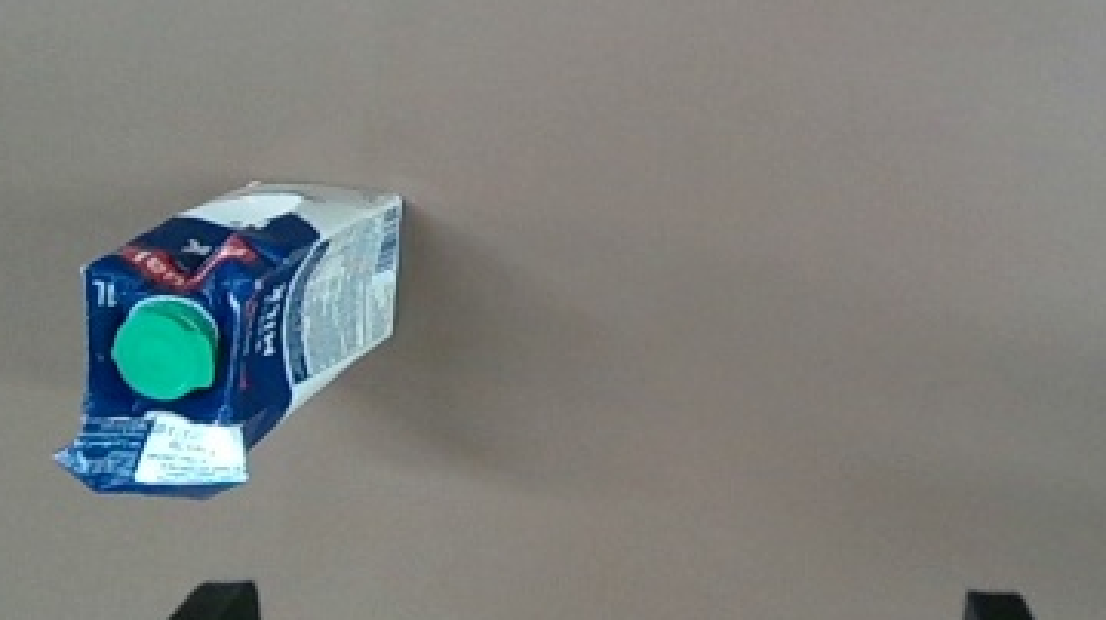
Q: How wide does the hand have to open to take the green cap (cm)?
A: 3.4
